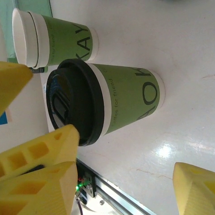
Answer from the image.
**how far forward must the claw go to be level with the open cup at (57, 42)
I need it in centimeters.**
21.6cm or so.

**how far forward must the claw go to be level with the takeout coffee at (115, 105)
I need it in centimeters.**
7.7cm or so.

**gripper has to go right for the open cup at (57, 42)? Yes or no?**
No.

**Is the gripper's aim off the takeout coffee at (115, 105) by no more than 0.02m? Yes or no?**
Yes.

